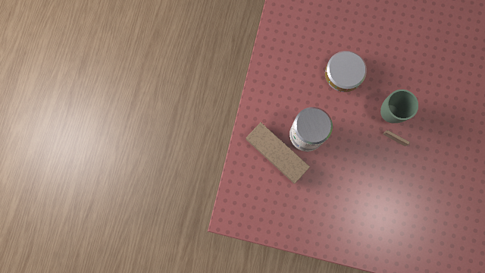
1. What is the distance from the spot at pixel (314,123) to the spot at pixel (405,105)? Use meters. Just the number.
0.22
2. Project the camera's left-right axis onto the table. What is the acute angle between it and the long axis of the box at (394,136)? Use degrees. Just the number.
30
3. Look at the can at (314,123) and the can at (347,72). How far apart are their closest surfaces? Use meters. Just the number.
0.08
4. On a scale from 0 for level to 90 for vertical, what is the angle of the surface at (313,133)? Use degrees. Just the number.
0
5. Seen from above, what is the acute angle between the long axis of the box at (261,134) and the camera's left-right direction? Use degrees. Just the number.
43
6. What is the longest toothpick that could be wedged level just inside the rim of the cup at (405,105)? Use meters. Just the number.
0.06
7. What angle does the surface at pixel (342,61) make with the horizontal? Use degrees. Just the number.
0
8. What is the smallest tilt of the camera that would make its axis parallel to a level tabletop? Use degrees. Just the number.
80
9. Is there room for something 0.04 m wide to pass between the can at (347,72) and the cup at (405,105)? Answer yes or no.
yes
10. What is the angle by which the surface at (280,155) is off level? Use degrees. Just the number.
0
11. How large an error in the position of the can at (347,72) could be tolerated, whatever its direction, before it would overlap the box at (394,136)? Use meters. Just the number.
0.11
